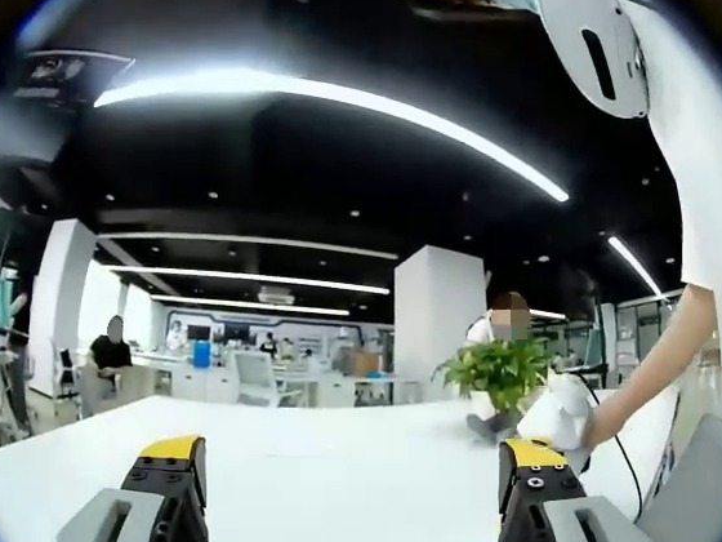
measured depth of the surface at <427, 250> (meters) = 3.4
distant one of the surface at <319, 383>, the surface at <480, 395> = surface at <319, 383>
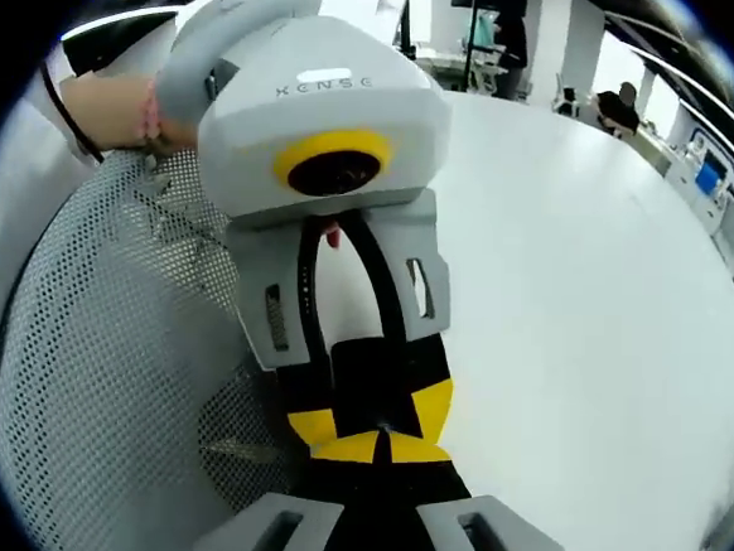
measured depth of the surface at <544, 256> (meters) = 0.2
distant one of the surface at <443, 324>, the surface at <520, 213> = surface at <520, 213>
